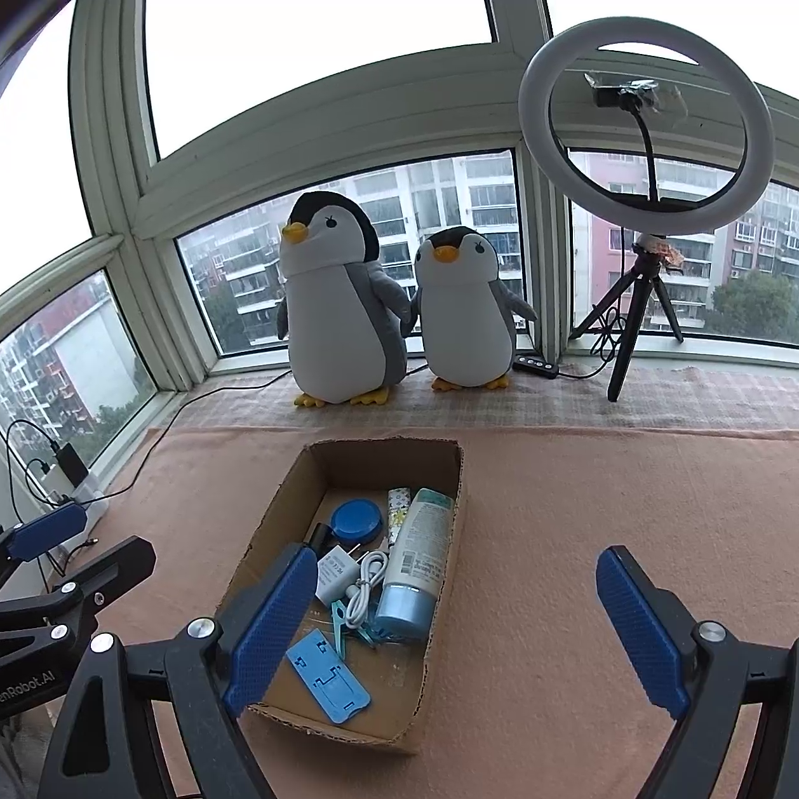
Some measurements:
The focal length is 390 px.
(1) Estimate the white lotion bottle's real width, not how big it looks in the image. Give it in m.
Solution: Approximately 0.043 m.
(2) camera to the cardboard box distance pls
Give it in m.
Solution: Approximately 0.402 m.
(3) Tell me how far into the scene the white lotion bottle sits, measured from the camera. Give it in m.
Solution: Approximately 0.280 m.
